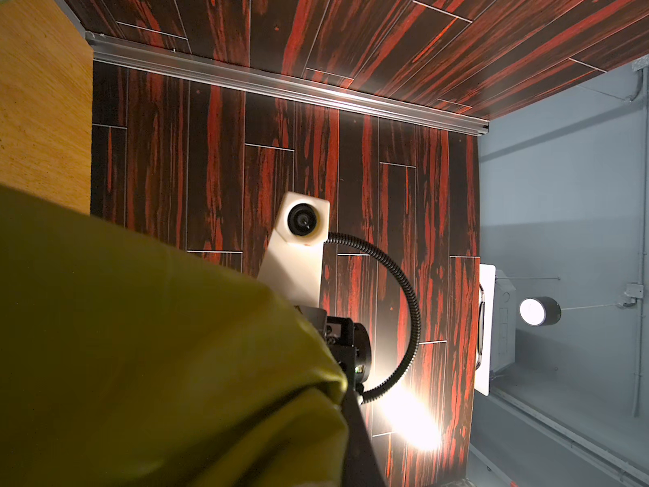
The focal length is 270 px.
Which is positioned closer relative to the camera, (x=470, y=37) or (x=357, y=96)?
(x=470, y=37)

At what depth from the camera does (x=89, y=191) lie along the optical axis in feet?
1.61

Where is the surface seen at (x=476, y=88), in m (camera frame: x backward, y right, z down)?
(-0.614, 0.344, -0.328)

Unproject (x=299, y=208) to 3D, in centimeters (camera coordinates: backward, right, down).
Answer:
(-18.0, -1.5, -2.1)

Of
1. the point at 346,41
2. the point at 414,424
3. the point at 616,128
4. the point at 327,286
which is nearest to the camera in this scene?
the point at 346,41

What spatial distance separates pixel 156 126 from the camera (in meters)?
0.57

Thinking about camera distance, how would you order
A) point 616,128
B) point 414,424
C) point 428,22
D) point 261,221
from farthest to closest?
point 616,128, point 414,424, point 261,221, point 428,22

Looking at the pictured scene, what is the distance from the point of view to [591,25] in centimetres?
42.0

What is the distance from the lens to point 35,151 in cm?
36.9

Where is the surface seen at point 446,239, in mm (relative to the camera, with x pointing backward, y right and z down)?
(-765, 347, -11)

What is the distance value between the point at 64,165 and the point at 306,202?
0.46m

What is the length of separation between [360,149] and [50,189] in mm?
587

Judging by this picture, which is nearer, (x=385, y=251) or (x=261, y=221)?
(x=261, y=221)

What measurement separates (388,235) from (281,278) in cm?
56.7

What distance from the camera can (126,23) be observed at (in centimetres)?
49.0

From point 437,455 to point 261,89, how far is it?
1034 millimetres

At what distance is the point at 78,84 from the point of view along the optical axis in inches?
17.93

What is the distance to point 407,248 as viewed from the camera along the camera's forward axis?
2.399 ft

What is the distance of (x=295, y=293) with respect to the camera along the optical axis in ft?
0.62

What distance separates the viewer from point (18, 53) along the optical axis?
1.124 feet

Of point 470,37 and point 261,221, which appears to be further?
point 261,221

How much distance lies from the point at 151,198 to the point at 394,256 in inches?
22.57

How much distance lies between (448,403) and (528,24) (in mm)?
841
